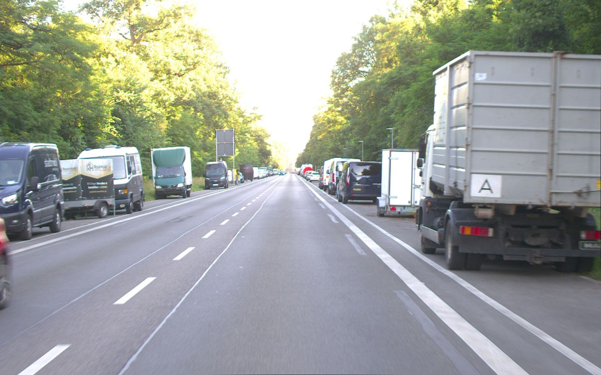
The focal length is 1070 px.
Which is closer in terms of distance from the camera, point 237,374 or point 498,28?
point 237,374

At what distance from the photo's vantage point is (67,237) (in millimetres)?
26421

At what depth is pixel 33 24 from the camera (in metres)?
48.2

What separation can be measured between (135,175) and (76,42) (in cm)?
838

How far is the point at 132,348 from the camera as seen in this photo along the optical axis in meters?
9.21

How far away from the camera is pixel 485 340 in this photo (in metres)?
9.89

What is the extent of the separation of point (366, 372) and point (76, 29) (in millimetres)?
41084

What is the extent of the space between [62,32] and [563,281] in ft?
125

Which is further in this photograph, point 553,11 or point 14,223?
point 553,11

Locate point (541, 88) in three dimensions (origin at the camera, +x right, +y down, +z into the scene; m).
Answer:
(3.26, -1.27, 14.38)

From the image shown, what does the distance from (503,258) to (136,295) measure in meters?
5.72

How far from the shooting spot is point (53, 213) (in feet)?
89.7

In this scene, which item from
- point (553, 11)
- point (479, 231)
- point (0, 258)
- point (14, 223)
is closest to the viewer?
point (0, 258)

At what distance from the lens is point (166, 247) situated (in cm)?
2188

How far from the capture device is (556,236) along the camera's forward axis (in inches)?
608

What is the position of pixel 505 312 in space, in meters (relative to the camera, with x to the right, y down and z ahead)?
(2.33, 1.43, 12.04)

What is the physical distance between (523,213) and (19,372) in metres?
8.38

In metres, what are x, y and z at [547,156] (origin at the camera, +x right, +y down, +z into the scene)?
(3.35, -0.37, 14.41)

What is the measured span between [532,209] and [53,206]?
16009 mm

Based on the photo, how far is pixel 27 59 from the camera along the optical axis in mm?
53928

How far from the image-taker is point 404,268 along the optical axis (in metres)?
17.1

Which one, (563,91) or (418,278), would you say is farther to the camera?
(418,278)

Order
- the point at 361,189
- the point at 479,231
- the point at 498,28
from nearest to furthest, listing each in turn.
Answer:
the point at 479,231 → the point at 361,189 → the point at 498,28
